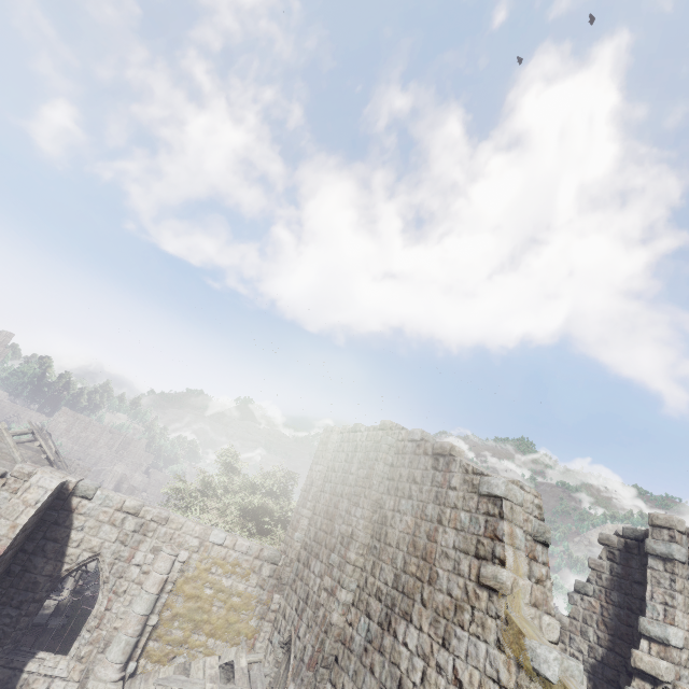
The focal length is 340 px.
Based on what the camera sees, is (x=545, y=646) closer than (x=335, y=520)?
Yes

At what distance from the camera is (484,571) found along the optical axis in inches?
300

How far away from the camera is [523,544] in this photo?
25.8 ft

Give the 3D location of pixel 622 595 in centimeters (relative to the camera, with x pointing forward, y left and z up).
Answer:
(1266, -1023, -924)

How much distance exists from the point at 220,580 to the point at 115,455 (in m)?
80.5

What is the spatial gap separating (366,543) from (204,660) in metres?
7.92

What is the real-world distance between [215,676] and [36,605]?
6.35 meters

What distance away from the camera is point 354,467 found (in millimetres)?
14461

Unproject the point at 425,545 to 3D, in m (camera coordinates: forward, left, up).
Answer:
(9.40, -2.22, -5.48)

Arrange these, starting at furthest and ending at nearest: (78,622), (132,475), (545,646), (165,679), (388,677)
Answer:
(132,475) > (78,622) > (165,679) > (388,677) > (545,646)

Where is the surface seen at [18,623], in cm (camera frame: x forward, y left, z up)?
(1081, 1022, -877)

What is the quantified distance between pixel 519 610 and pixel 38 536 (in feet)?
47.0

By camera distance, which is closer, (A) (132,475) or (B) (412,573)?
(B) (412,573)

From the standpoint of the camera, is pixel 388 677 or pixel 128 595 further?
pixel 128 595

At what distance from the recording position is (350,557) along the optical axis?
1109 cm

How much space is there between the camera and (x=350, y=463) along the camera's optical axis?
14.9 meters

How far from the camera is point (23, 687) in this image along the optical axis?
34.6 ft

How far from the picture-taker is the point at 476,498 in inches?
347

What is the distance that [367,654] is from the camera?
9195 millimetres

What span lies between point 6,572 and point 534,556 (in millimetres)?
15555

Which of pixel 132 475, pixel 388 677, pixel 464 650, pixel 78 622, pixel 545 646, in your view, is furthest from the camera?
pixel 132 475

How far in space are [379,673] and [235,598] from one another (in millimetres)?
7552

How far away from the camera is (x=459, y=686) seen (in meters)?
6.95
